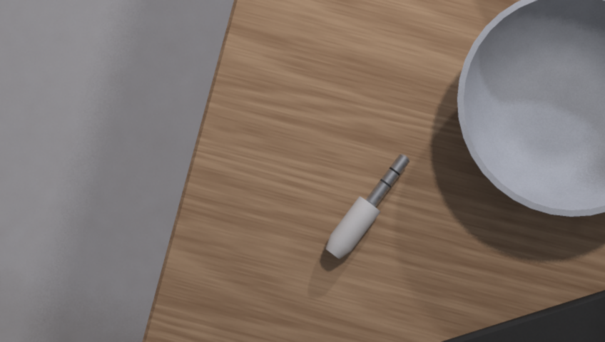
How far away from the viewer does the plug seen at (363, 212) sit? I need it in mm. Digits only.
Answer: 475
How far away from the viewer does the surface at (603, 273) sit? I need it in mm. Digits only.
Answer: 486
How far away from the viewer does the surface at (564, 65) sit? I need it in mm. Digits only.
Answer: 488
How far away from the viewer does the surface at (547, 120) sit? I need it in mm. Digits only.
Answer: 486
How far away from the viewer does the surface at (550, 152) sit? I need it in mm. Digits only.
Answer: 485
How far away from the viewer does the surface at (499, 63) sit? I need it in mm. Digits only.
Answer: 482
